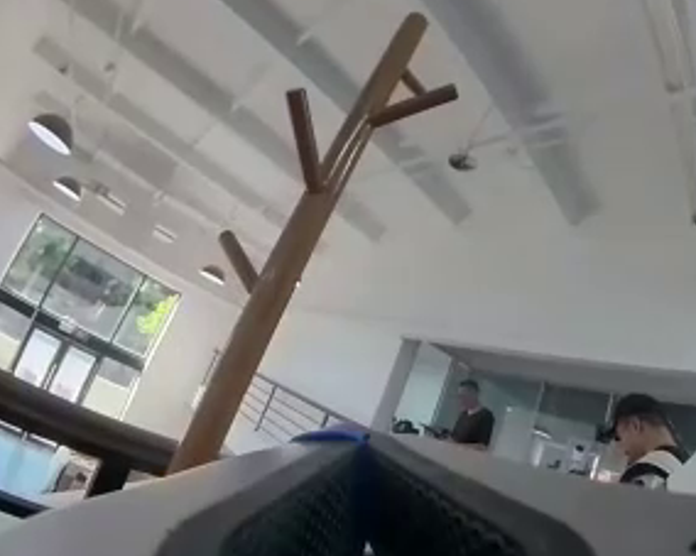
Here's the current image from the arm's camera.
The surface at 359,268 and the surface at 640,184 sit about 385 cm from each other.
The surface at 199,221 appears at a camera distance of 648 cm.
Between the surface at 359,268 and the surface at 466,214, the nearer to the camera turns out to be the surface at 466,214.
